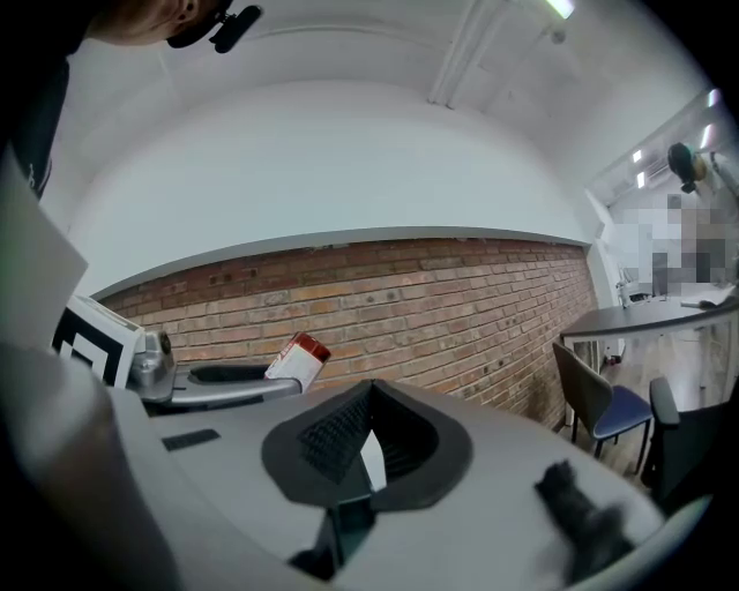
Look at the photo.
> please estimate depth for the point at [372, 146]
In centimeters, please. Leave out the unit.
71
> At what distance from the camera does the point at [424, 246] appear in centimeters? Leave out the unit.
78
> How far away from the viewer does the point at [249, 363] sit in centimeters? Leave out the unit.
55
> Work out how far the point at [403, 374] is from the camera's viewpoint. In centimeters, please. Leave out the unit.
64
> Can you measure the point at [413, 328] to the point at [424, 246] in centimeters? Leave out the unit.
38
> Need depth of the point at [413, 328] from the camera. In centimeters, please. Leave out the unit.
69
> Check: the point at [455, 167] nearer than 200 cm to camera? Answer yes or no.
Yes
